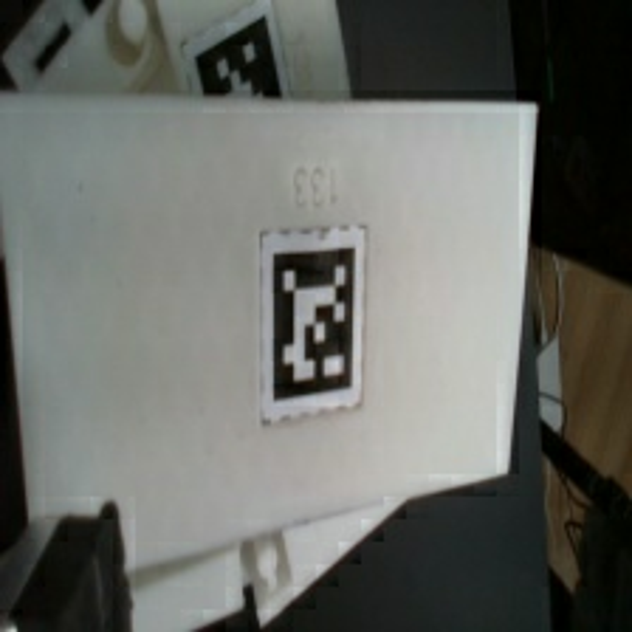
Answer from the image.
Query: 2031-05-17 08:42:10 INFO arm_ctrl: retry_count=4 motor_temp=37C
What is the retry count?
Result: The retry count is 4.
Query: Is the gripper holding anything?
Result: I can't tell for sure; a dark part at the lower left is close to the white panel, but no clear grip is visible.
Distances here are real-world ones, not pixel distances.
Query: How far are the spot at pixel 286,472 and the spot at pixel 246,514 from each other?
Result: about 1.0cm
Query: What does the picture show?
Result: A white panel with a black-and-white square-patterned tag on it fills most of the view, with more white pieces behind it, dark surfaces around and a bit of wood-look floor at the right.
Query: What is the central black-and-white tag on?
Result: The tag is on the large white panel.
Query: Distance between the spot at pixel 266,576 and the point at 170,311 please
Result: about 7.3cm
